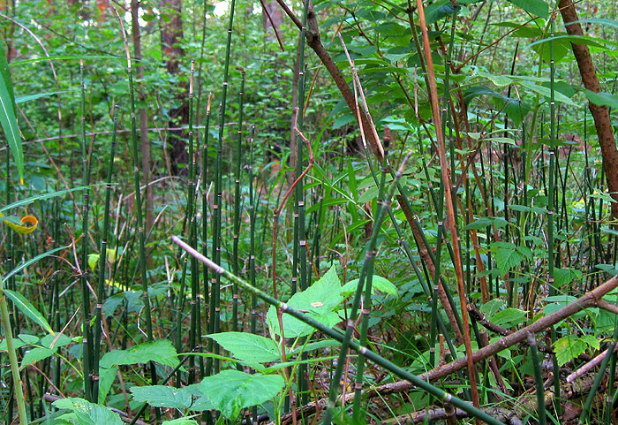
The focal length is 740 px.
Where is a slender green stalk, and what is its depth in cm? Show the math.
Location: (139, 208)
Edges: (115, 10), (157, 416)
Size in the image = √((157 - 115)² + (416 - 10)²) = 408 px
True size ≈ 81.3 cm
Distance from the camera = focal length · true size / size in the image = 740 · 81.3 / 408 = 147.5 cm
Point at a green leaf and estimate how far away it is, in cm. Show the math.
Location: (239, 390)
Edges: (203, 393), (283, 384)
Size in the image = √((283 - 203)² + (393 - 384)²) = 81 px
True size ≈ 10.5 cm
Distance from the camera = focal length · true size / size in the image = 740 · 10.5 / 81 = 95.9 cm
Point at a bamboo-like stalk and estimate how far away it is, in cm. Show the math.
Location: (551, 201)
Edges: (551, 25), (558, 413)
Size in the image = √((558 - 551)² + (413 - 25)²) = 388 px
True size ≈ 66.0 cm
Distance from the camera = focal length · true size / size in the image = 740 · 66.0 / 388 = 125.9 cm
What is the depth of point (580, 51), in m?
1.527
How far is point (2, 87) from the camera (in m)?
0.985
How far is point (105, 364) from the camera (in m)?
1.352
